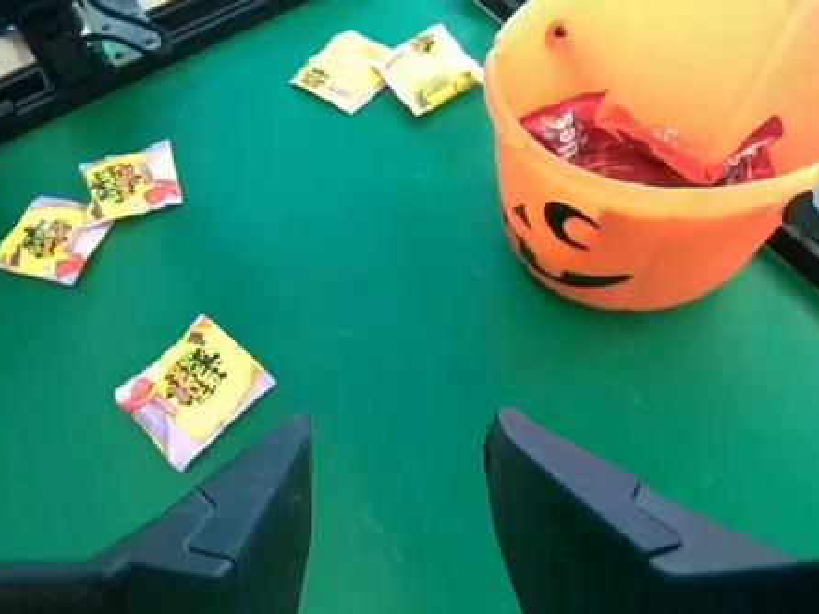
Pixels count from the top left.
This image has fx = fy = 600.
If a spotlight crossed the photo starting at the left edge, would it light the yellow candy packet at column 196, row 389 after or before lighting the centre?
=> before
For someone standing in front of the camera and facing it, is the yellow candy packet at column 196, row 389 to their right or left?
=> right
